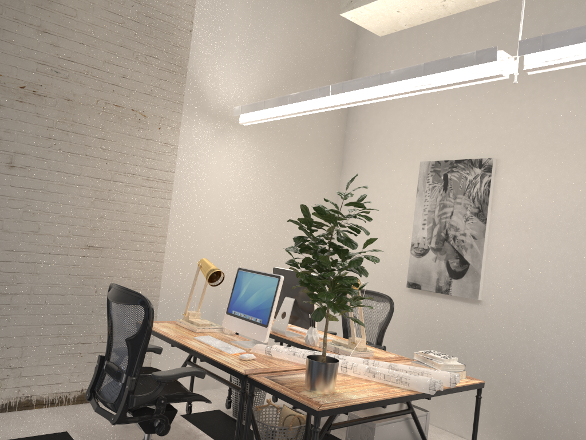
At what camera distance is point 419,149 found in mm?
4847

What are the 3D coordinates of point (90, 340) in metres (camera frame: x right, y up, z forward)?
(-1.58, -0.88, 3.96)

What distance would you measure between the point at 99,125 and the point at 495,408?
150 inches

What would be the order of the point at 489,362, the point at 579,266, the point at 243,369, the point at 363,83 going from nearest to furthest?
the point at 243,369, the point at 363,83, the point at 579,266, the point at 489,362

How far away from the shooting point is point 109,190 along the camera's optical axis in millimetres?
3995

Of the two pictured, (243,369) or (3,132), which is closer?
(243,369)

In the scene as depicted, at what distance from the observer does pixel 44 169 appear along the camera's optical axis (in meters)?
3.68

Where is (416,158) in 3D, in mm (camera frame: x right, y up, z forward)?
(1181, 659, 4858)

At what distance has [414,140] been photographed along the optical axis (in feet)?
16.1

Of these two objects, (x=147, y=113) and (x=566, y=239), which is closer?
(x=566, y=239)

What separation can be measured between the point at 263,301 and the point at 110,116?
199 cm

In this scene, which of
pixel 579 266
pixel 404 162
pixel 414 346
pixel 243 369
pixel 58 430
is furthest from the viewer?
pixel 404 162

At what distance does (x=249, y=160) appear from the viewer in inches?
190

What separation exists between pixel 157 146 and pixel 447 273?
2.70 meters

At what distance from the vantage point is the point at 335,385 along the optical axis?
2441mm

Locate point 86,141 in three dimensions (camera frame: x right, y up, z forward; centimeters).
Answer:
(-157, 66, 386)

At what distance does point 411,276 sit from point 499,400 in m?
1.26

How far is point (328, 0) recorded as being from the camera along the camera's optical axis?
211 inches

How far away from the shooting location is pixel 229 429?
12.4 ft

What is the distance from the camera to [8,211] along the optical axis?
3552 mm

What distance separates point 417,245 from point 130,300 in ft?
9.44

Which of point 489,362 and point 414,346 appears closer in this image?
point 489,362

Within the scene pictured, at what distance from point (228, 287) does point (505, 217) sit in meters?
2.50
